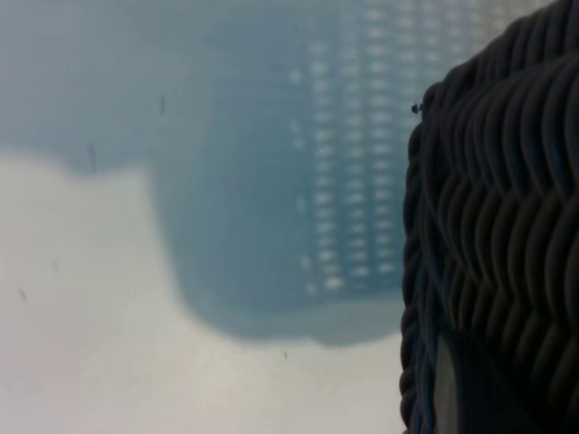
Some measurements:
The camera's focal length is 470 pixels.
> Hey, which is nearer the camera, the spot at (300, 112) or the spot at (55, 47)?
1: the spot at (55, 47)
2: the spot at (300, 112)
1
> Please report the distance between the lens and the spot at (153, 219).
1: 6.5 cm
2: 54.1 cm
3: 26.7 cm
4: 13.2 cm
4
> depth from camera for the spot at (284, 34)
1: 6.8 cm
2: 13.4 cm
2
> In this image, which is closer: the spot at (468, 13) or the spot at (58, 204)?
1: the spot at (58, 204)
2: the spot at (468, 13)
1
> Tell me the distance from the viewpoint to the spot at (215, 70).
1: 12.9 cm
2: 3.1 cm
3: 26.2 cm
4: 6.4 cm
1
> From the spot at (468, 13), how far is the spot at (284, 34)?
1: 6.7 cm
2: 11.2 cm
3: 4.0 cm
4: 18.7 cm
1
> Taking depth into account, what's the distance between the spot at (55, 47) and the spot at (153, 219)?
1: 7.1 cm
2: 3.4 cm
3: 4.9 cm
3
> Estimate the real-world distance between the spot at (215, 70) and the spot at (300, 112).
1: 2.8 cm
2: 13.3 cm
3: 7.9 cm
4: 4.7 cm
1
